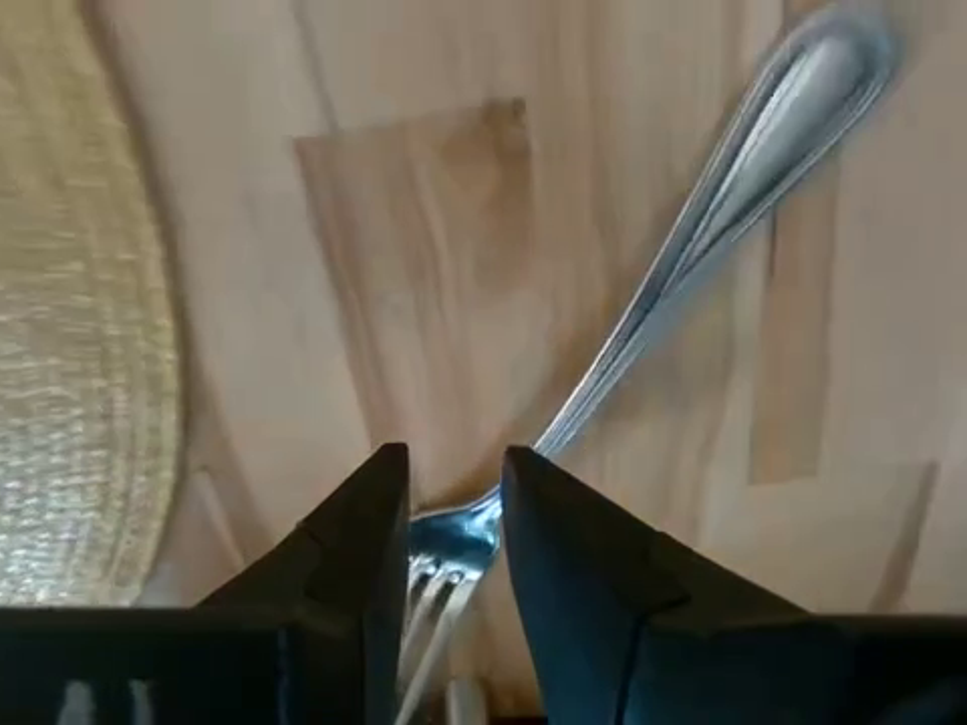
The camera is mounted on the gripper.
Q1. Identify whether the shiny metal utensil at x=820, y=81 is left or right of the gripper in the image.
A1. right

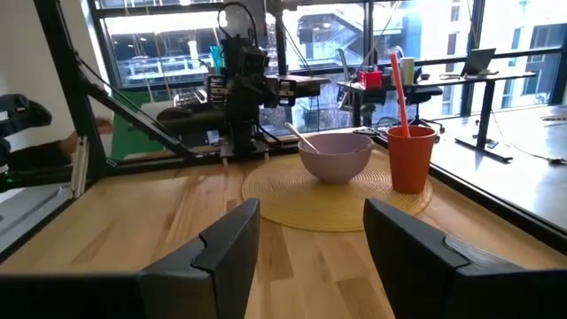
Q2. Identify whether the bowl at x=339, y=162 is left or right of the gripper in the image.
A2. right

